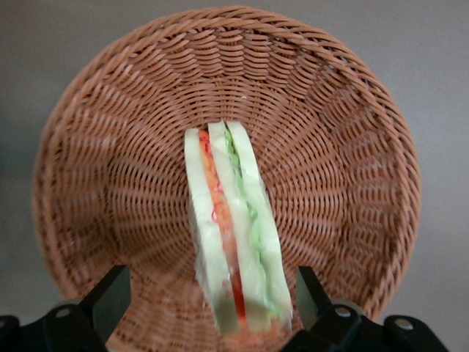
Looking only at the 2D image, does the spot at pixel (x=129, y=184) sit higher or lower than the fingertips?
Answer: higher
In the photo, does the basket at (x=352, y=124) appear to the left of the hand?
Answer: no
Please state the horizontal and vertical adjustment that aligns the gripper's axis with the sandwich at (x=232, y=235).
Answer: right 10mm and up 17mm
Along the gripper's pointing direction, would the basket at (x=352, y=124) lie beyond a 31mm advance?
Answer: yes
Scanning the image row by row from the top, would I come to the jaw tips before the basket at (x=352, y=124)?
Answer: no
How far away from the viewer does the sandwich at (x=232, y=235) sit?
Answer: 174mm
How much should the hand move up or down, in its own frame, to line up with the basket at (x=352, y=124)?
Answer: up 85mm
